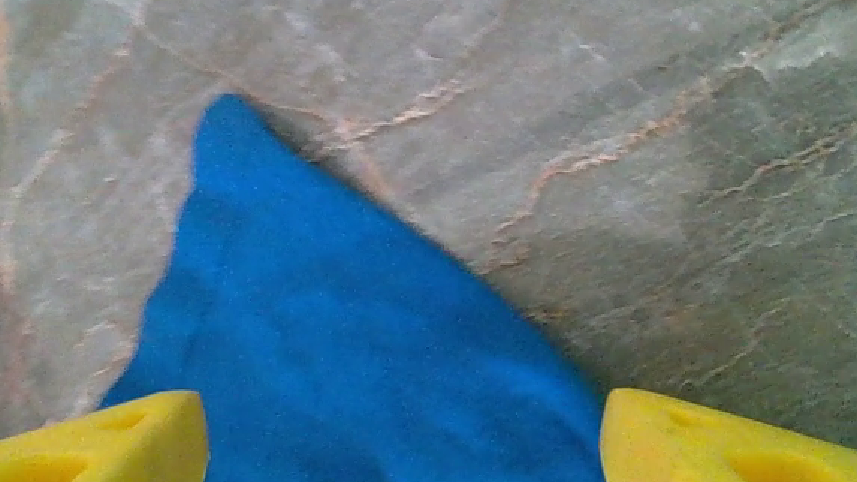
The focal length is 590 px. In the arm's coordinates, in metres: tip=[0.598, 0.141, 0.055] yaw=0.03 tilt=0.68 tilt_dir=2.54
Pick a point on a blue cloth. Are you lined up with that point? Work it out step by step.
Blue cloth: at (397, 419)
Where the gripper would land, going straight down: (473, 368)
Offset right in the picture ≈ -0.017 m
Offset up in the picture ≈ -0.014 m
Picture right, in the arm's axes = (cos(yaw), sin(yaw)) = (cos(0.03), sin(0.03)) = (1.000, 0.030)
Picture up, in the arm's axes = (-sin(yaw), cos(yaw)) = (-0.030, 1.000)
Move = offset right × picture right + offset up × picture up = -0.017 × (1.000, 0.030) + (-0.014) × (-0.030, 1.000) = (-0.017, -0.015) m
New position = tip + move = (0.598, 0.141) + (-0.017, -0.015) = (0.581, 0.126) m
Length of the move = √((-0.017)² + (-0.015)²) = 0.023 m
Lined up (within 0.02 m)? 0.023 ≥ 0.02, so no
